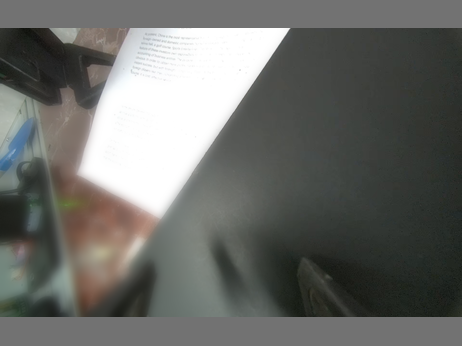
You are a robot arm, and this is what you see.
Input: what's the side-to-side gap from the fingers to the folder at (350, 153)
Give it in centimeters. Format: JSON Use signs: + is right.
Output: {"right_cm": 7.3}
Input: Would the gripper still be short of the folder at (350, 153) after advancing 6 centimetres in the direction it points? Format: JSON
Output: {"value": false}
